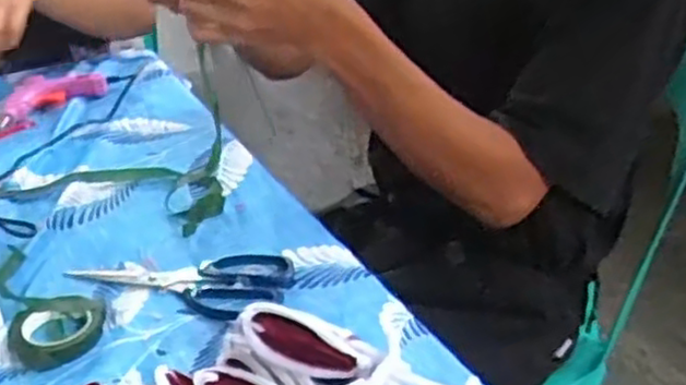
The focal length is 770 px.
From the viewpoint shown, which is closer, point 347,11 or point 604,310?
point 347,11

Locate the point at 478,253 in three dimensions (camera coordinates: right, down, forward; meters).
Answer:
(0.143, 0.064, 0.838)

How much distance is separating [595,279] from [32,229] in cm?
63.9

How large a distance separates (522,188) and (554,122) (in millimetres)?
107

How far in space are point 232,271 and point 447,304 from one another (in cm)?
34.5

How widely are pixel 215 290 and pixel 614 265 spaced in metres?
0.550

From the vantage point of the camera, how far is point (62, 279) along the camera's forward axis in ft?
1.935

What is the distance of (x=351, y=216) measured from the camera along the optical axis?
991 millimetres

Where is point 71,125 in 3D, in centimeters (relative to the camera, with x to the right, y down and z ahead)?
(-31.2, -7.6, 85.3)

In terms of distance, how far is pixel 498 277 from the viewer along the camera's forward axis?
32.56 inches

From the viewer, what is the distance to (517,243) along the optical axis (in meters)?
0.822

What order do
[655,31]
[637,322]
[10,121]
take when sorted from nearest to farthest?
[655,31], [10,121], [637,322]

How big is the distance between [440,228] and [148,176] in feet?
1.106

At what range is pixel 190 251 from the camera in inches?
24.52

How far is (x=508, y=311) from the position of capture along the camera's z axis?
82.9 cm

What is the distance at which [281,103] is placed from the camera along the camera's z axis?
254.9 cm

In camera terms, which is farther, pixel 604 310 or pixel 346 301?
pixel 604 310

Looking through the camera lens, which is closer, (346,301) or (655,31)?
(346,301)

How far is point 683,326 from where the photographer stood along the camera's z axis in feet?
5.209

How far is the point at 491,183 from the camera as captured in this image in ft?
2.201

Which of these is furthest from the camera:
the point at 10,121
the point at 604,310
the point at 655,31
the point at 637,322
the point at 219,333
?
the point at 637,322

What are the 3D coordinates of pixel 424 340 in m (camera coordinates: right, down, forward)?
(0.053, 0.098, 0.523)

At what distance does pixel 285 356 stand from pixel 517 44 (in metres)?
0.439
